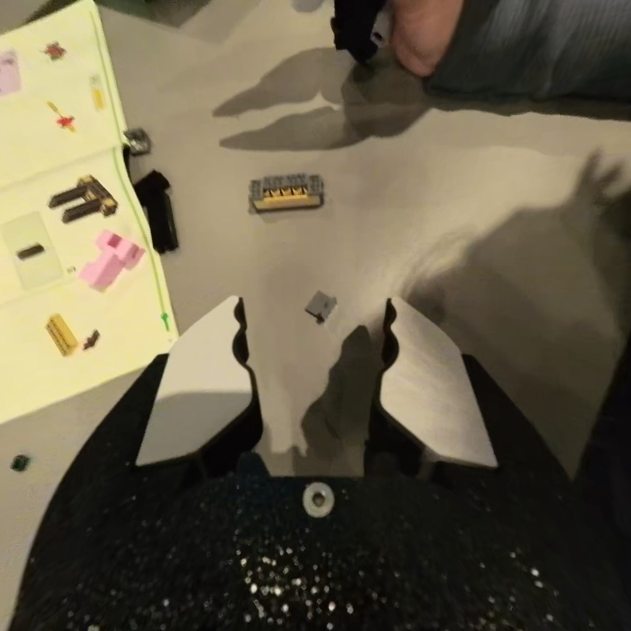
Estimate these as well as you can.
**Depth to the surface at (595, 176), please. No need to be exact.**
approximately 19 centimetres

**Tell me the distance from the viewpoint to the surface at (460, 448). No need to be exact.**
approximately 6 centimetres

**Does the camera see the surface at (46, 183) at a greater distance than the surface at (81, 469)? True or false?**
true

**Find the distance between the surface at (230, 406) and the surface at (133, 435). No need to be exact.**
approximately 2 centimetres

